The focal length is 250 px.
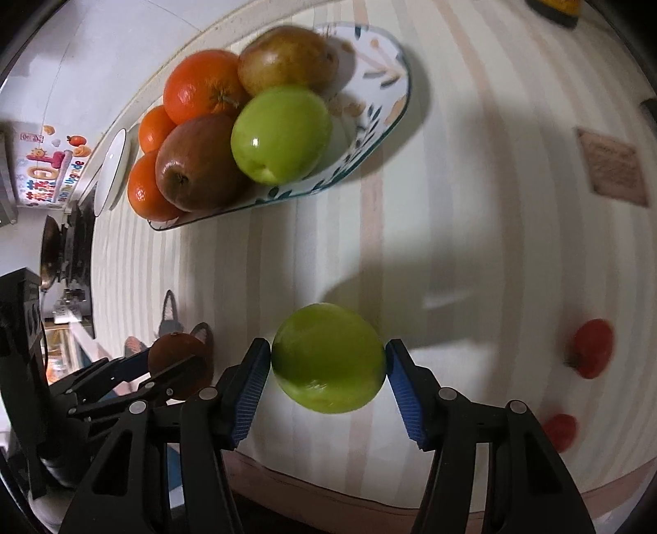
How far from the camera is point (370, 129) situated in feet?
0.41

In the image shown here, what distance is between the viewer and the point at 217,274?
0.19 metres

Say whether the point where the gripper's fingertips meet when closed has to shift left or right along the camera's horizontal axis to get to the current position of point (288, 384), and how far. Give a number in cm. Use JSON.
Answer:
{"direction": "left", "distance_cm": 1.8}

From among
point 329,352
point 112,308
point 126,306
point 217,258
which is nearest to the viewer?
point 329,352

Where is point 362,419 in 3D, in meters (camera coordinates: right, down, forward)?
(0.022, 0.089, 0.143)

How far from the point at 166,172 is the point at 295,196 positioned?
81mm

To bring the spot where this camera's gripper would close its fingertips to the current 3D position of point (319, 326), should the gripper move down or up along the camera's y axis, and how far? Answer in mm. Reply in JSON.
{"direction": "up", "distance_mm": 17}

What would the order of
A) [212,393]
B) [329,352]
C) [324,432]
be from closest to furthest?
[212,393], [329,352], [324,432]

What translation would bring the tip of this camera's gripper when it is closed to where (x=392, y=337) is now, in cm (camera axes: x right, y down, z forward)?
(3.5, -0.4, 0.8)

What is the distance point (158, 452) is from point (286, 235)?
0.469 ft

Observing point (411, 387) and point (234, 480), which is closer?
point (411, 387)

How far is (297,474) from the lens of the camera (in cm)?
16.5

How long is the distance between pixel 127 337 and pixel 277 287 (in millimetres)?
313

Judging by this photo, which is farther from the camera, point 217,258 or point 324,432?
point 217,258

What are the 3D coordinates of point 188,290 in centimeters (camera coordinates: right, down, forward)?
(-13.0, 1.0, 21.2)

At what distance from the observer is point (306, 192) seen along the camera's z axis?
12.6 cm

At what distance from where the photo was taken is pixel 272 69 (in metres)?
0.11

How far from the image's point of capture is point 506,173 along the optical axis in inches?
4.24

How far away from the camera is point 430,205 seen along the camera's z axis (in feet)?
0.42

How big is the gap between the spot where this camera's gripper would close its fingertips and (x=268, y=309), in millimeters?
62

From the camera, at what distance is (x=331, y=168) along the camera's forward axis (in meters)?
0.13

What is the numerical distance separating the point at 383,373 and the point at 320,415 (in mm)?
81

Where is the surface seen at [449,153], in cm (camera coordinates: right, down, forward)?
(7.0, -7.2, 12.1)

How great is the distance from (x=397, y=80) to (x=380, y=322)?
0.14 m

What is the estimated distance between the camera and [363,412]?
5.63 inches

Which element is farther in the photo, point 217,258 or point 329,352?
point 217,258

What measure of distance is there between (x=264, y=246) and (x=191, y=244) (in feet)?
0.30
